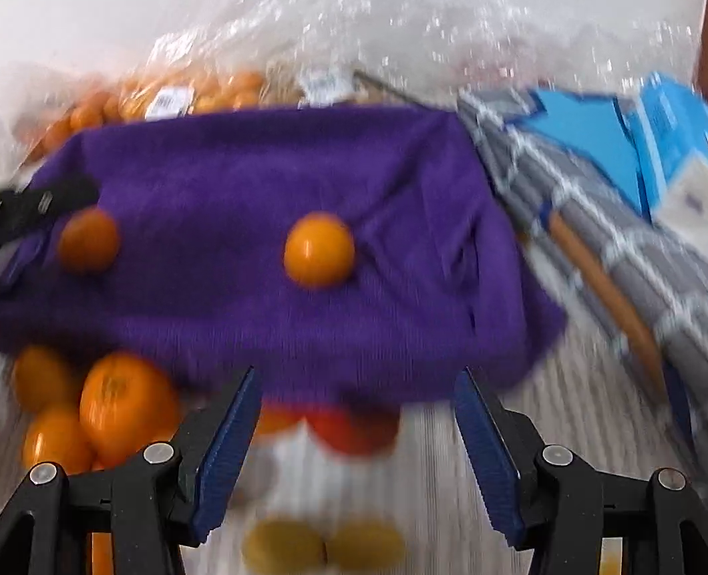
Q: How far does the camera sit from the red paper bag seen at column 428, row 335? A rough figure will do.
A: This image doesn't seem to have a red paper bag in it.
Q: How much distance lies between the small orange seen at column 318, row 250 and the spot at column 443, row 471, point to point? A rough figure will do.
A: Close to 11 cm.
